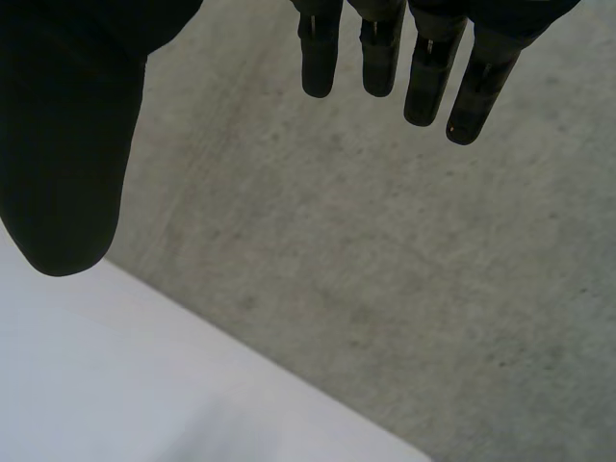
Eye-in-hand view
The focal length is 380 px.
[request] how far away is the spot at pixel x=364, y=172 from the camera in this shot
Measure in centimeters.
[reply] 65.1 centimeters
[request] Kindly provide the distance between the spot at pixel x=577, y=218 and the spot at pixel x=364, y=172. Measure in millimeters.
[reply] 357 millimeters
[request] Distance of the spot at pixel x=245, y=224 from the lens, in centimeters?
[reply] 68.2 centimeters
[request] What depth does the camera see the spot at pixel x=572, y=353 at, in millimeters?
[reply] 633 millimeters
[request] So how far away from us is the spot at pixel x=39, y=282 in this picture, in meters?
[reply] 0.561 meters
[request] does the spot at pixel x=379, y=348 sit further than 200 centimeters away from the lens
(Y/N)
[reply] N
